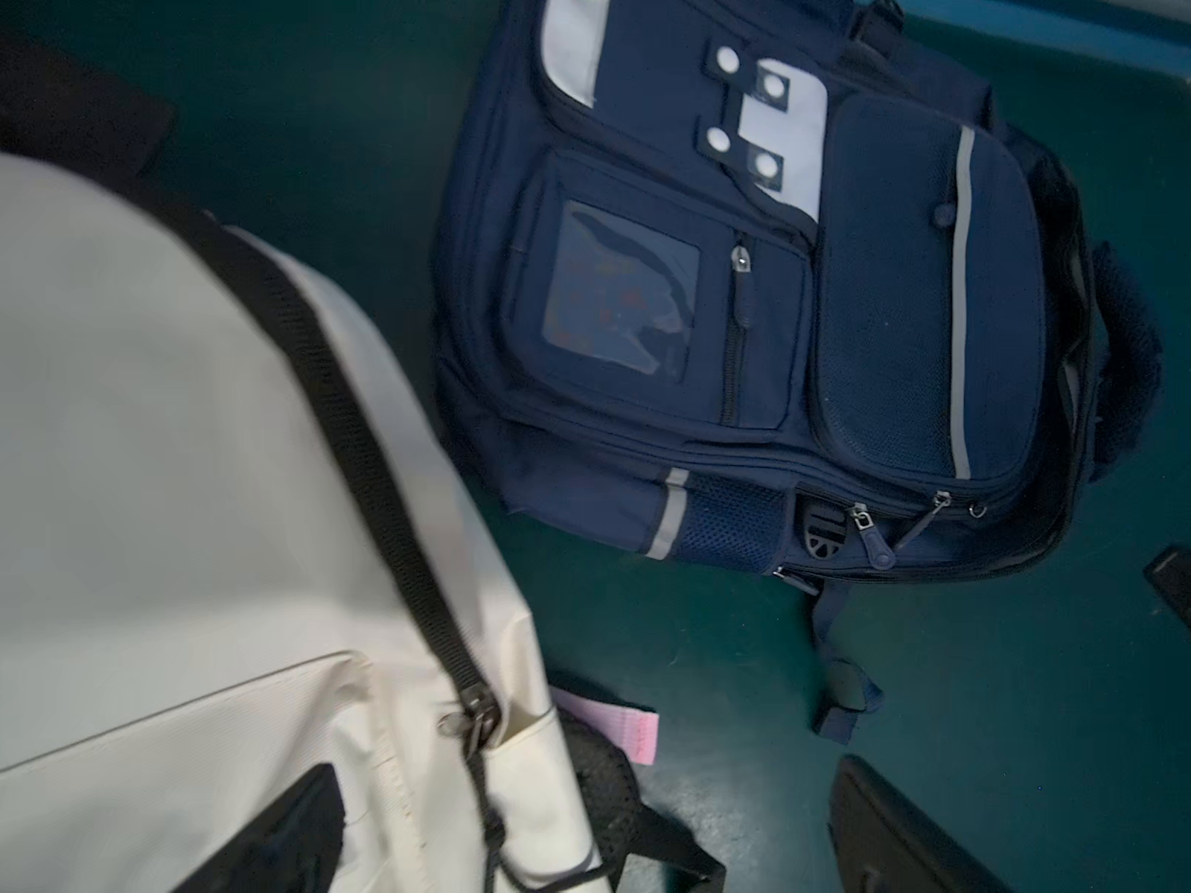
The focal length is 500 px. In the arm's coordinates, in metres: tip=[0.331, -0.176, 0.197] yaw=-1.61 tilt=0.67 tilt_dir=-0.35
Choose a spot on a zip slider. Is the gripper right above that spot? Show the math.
Zip slider: pixel (470, 715)
Spot straight below the gripper: (530, 655)
Error right in the picture ≈ -0.020 m
Error up in the picture ≈ -0.018 m
Picture right, in the arm's axes = (cos(yaw), sin(yaw)) = (cos(-1.61), sin(-1.61)) = (-0.039, -0.999)
Picture up, in the arm's axes = (-sin(yaw), cos(yaw)) = (0.999, -0.039)
Move = error right × picture right + error up × picture up = -0.020 × (-0.039, -0.999) + (-0.018) × (0.999, -0.039) = (-0.017, 0.021) m
New position = tip + move = (0.331, -0.176) + (-0.017, 0.021) = (0.314, -0.155) m
Length of the move = √((-0.017)² + 0.021²) = 0.027 m
Lined up (within 0.02 m)? 0.027 ≥ 0.02, so no
